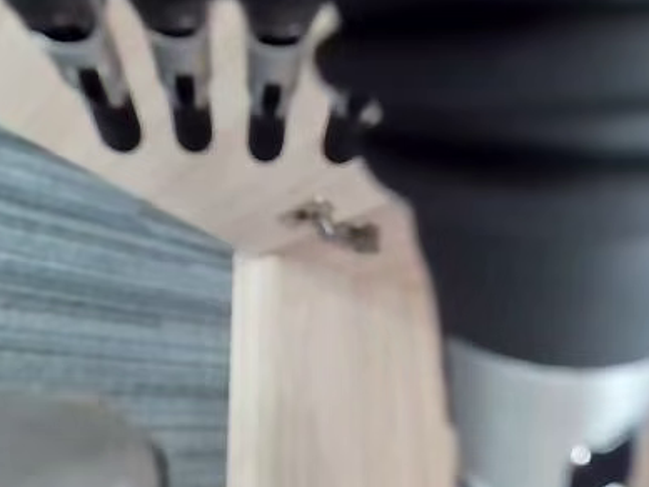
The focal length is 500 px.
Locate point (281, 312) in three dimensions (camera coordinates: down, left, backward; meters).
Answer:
(0.070, 0.046, -0.515)

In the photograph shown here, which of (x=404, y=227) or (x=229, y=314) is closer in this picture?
(x=404, y=227)

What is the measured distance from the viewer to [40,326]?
0.409 meters

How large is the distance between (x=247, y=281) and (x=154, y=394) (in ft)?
0.498

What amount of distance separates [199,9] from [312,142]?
0.240 m

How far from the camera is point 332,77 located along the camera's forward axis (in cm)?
6.0

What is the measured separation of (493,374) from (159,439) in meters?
0.460

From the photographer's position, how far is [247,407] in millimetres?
501

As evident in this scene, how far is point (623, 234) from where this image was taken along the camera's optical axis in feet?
0.167

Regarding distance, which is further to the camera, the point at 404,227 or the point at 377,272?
the point at 377,272

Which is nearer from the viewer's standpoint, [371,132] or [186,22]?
[371,132]

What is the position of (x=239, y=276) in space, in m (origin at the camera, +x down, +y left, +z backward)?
(0.035, 0.096, -0.557)

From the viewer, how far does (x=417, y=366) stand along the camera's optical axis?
638mm

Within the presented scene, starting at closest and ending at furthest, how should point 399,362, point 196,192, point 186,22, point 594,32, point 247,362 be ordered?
point 594,32
point 186,22
point 196,192
point 247,362
point 399,362

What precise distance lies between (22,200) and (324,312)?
31.8 centimetres

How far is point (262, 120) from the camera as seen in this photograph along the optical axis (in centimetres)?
14.3

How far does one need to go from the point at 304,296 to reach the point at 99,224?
0.221m

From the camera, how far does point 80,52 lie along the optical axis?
107 millimetres

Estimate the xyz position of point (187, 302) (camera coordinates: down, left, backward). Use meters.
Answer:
(0.061, 0.144, -0.514)

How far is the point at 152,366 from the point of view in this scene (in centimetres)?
47.1

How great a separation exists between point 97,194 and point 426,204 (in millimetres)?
478

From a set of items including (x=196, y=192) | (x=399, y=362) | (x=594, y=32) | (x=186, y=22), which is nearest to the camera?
(x=594, y=32)

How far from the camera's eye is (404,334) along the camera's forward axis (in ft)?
2.085
